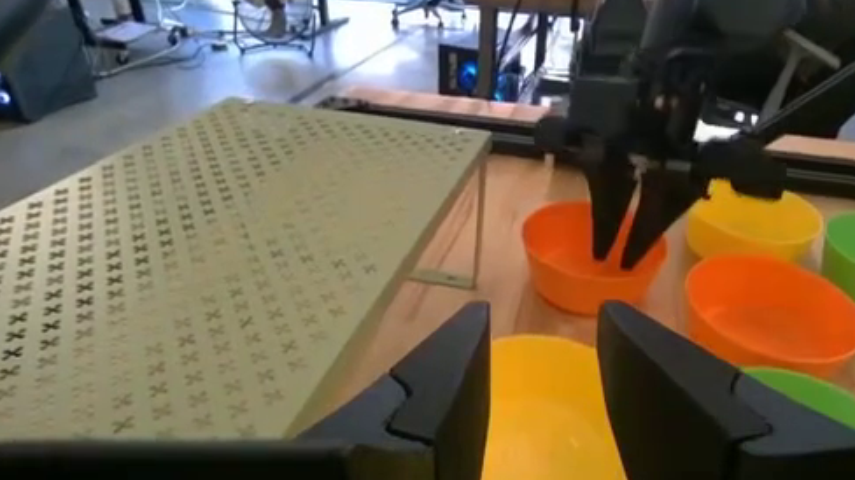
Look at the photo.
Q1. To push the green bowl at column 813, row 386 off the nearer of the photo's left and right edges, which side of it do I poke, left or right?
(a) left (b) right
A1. a

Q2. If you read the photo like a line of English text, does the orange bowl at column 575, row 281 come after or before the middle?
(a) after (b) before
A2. a

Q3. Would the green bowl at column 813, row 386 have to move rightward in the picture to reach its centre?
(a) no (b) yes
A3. a

